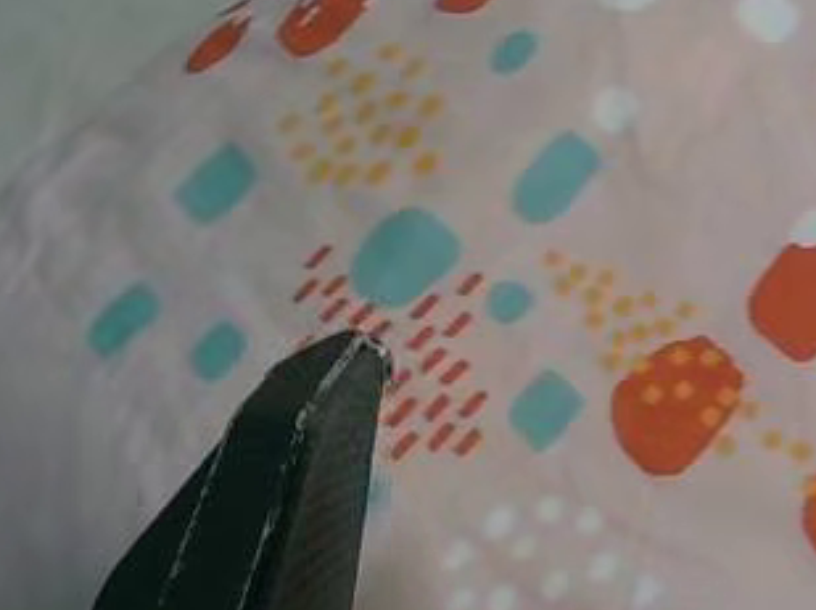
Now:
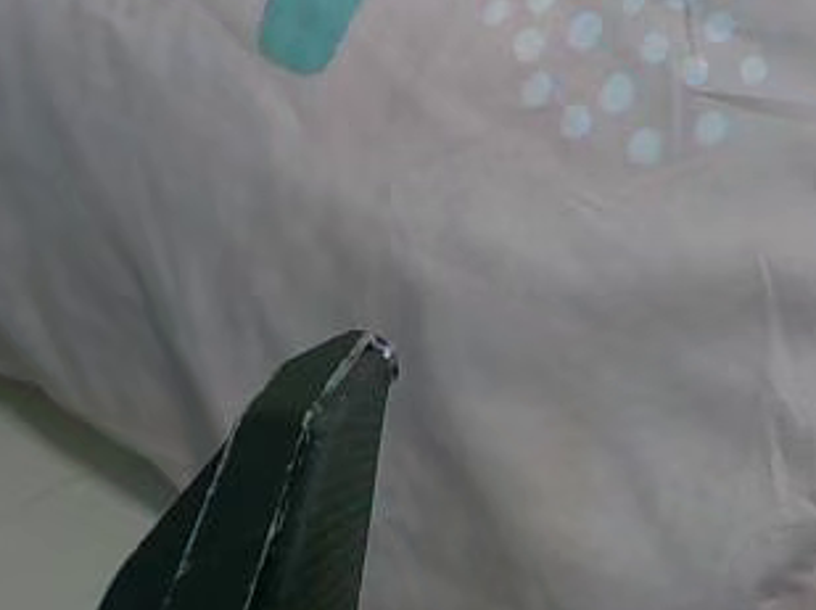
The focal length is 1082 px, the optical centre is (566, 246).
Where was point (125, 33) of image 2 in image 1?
[148, 486]
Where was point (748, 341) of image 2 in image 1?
out of view
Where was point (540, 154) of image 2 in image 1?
out of view
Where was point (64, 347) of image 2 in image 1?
out of view
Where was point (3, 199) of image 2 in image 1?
[14, 573]
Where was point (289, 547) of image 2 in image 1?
on the gripper
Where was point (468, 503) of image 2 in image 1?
out of view
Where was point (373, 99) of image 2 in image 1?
out of view
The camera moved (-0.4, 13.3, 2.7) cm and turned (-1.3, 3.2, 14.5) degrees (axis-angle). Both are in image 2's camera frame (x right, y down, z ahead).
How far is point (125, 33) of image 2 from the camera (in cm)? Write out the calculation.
Same point in image 1: (148, 486)
Lens distortion: small
Without the rotation = (148, 486) rotated by (1.3, -3.2, -14.5) degrees = (153, 572)
Parallax in y = 572 - 33 = 539 px
Pixels from centre = 572 - 246 = 326 px
Depth = (focal length * move down - pixels from centre * move ahead) / parallax = (1082 * 13.3 - 326 * 2.7) / 539 = (14390.6 - 880.2) / 539 = 13510.4 / 539 = 25.1 cm
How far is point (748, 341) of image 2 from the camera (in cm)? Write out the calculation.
Same point in image 1: out of view, so can't triangulate
Depth ≈ 21.5 cm
